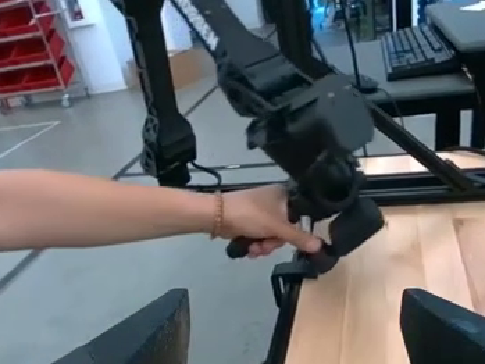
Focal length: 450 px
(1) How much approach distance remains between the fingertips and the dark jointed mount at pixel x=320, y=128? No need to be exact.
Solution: 0.30 m.
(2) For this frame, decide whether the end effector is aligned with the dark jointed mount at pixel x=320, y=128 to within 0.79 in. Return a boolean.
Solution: False
